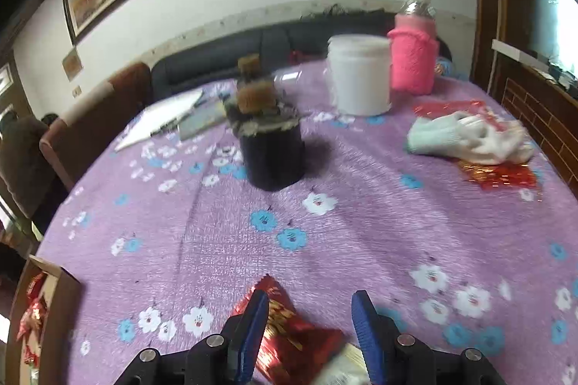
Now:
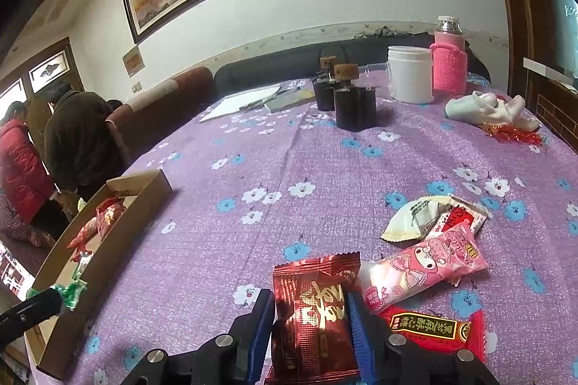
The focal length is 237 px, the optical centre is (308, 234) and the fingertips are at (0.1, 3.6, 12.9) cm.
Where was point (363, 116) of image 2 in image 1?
[282, 167]
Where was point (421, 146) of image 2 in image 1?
[366, 224]
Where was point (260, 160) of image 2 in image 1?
[154, 252]
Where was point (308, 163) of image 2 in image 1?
[204, 266]
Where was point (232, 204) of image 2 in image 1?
[131, 331]
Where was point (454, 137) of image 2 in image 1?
[420, 205]
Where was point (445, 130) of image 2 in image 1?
[407, 189]
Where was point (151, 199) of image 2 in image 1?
[62, 306]
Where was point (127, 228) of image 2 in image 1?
[52, 347]
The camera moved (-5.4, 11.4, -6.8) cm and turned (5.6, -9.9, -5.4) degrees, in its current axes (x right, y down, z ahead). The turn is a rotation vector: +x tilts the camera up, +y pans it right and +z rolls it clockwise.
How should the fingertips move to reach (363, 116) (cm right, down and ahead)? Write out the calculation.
Same point in image 1: (282, 167)
Lens distortion: too large to triangulate
Depth by eye ≈ 27.2 cm
Right of the camera ≈ 7.1 cm
Down from the camera ≈ -15.1 cm
Offset = (right, down, depth) - fingertips = (7.1, -15.1, 27.2) - (0.1, 3.6, 12.9) = (7.0, -18.7, 14.3) cm
Between the fingers? no
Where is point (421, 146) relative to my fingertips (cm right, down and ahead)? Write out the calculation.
Same point in image 1: (366, 224)
Lens distortion: too large to triangulate
Depth by eye ≈ 23.3 cm
Right of the camera ≈ 12.7 cm
Down from the camera ≈ -9.9 cm
Offset = (right, down, depth) - fingertips = (12.7, -9.9, 23.3) - (0.1, 3.6, 12.9) = (12.6, -13.5, 10.4) cm
Between the fingers? no
